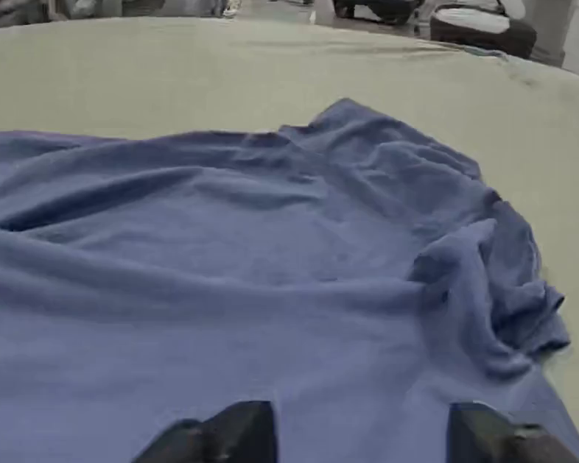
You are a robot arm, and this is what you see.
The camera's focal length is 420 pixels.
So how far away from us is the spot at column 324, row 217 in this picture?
Roughly 301 mm
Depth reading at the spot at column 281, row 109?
Roughly 471 mm
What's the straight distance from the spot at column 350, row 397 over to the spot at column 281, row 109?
Roughly 357 mm
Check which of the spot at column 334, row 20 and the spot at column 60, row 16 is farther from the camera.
The spot at column 334, row 20
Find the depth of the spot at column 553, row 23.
Roughly 2398 mm
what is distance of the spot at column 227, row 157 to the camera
Roughly 351 mm
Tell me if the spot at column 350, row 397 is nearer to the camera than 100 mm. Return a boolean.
False
